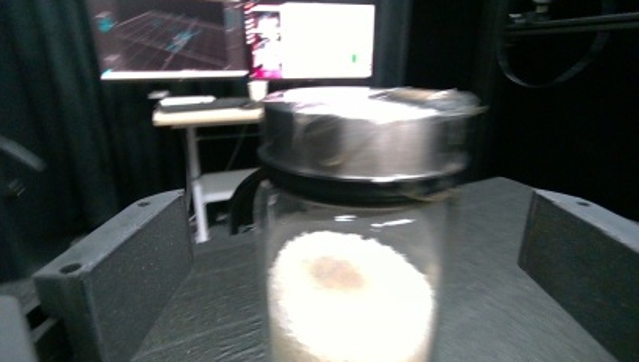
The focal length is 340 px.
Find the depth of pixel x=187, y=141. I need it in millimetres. 1620mm
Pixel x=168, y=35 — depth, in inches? 58.8in
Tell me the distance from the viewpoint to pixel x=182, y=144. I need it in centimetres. 184.5cm
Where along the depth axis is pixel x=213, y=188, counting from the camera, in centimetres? 163.5cm
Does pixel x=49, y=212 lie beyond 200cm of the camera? No
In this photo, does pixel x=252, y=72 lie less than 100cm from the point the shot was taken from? No
